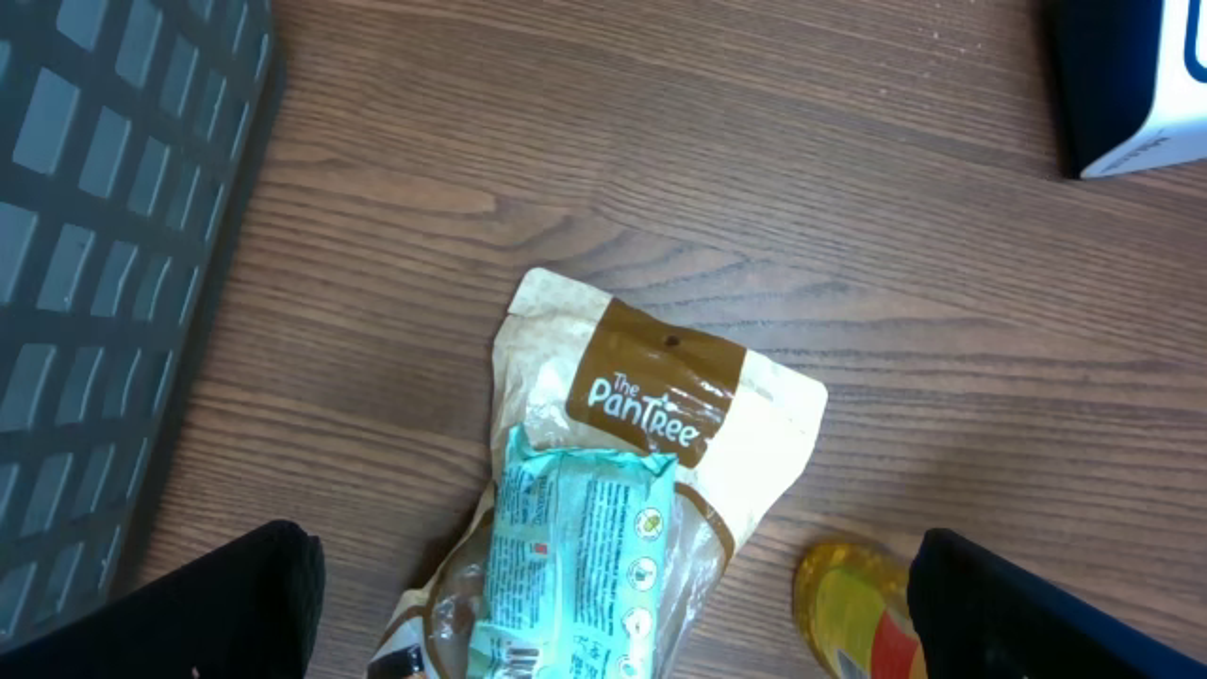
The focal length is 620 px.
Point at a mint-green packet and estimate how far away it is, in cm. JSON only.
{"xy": [568, 621], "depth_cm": 24.9}
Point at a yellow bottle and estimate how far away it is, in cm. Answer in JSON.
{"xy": [853, 578], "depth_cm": 26.8}
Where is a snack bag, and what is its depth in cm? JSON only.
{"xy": [634, 385], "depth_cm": 27.0}
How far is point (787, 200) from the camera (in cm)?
31.9
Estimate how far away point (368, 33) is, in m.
0.311
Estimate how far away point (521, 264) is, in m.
0.308
